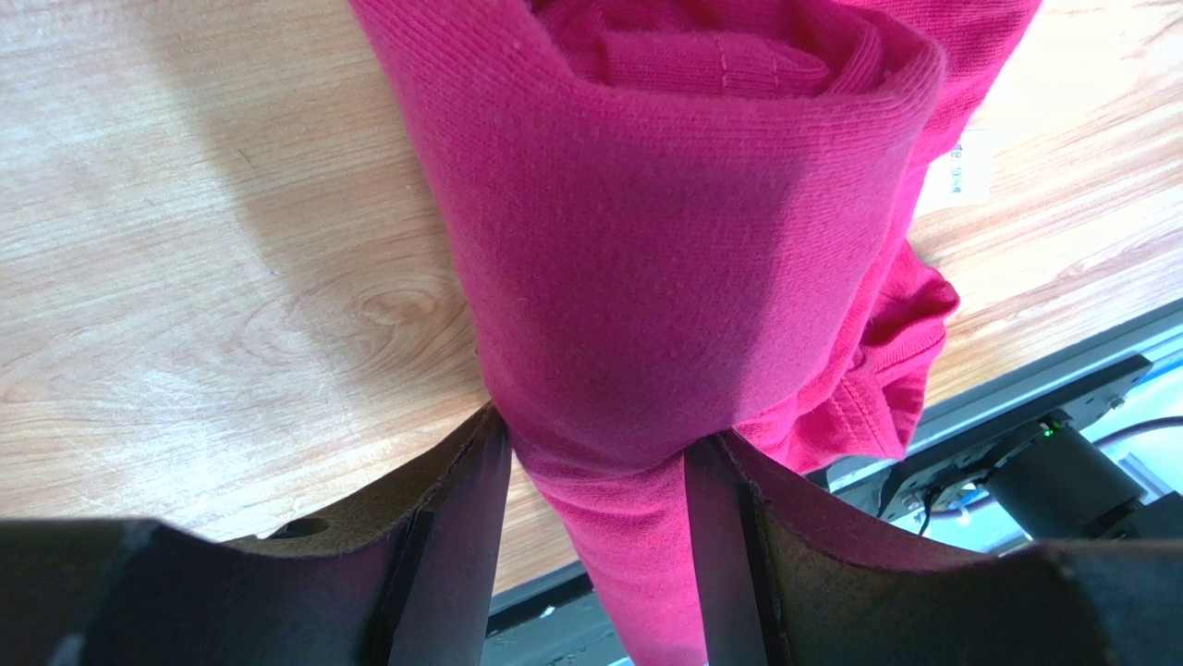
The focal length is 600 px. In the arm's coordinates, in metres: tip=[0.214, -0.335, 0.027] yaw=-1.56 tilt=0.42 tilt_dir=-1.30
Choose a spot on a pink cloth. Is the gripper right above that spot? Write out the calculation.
Pink cloth: pixel (679, 146)
Spot straight below the gripper: (596, 415)
Gap right in the picture ≈ 0.003 m
Gap up in the picture ≈ 0.080 m
Picture right, in the arm's axes = (cos(yaw), sin(yaw)) = (cos(-1.56), sin(-1.56)) = (0.011, -1.000)
Picture up, in the arm's axes = (-sin(yaw), cos(yaw)) = (1.000, 0.011)
Move = gap right × picture right + gap up × picture up = 0.003 × (0.011, -1.000) + 0.080 × (1.000, 0.011) = (0.080, -0.002) m
Goal = tip + move = (0.214, -0.335) + (0.080, -0.002) = (0.294, -0.337) m
Distance to move = √(0.080² + (-0.002)²) = 0.080 m
Lined up (within 0.02 m)? 0.080 ≥ 0.02, so no
